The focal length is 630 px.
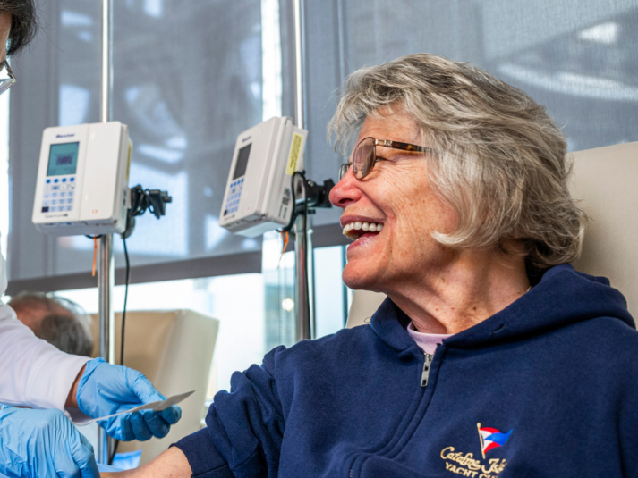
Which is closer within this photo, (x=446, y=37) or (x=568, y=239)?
(x=568, y=239)

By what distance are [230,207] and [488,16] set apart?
97cm

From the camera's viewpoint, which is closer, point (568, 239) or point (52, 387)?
point (568, 239)

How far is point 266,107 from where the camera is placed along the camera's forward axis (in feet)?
7.94

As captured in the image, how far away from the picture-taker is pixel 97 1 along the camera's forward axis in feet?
9.45

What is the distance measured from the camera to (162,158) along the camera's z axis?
2604 mm

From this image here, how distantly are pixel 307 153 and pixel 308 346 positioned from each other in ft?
3.91

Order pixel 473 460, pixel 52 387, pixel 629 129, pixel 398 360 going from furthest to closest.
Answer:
pixel 629 129
pixel 52 387
pixel 398 360
pixel 473 460

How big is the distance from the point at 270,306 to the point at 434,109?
58.5 inches

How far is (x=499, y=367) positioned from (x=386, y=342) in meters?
0.20

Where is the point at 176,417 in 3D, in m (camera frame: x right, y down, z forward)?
(-0.28, 0.35, 1.22)

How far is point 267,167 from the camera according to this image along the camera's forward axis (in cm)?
168

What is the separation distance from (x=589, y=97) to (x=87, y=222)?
1433mm

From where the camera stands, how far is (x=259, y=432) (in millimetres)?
1048

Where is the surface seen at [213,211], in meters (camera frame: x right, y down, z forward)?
(-0.42, -0.11, 2.48)

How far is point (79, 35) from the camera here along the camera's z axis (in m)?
2.94

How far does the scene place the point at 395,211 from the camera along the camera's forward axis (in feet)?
3.38

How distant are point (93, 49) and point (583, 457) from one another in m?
2.79

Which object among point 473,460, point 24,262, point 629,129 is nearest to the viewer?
point 473,460

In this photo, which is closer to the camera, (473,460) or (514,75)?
(473,460)

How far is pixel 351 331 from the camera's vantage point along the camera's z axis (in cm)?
113

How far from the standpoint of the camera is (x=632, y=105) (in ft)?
5.49

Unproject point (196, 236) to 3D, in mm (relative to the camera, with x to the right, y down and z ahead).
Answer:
(-489, -11, 2509)
